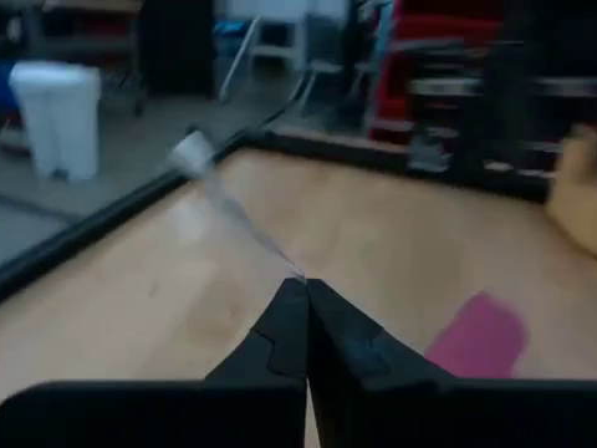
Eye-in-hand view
- true distance the spot at pixel (118,163) to the spot at pixel (239,87) (metres): 2.7
- closer to camera (the spot at pixel (239,87) vs the spot at pixel (45,255)): spot at pixel (45,255)
- viewer distance to the spot at pixel (230,79) (metres): 4.8
- the spot at pixel (348,202)–the spot at pixel (230,79) distance (metres): 4.6
- range the spot at pixel (56,90) to the spot at pixel (45,255) (metres): 2.2
- the spot at pixel (348,202) camera distance (metres): 0.5
- the spot at pixel (260,71) depth (metres): 4.8
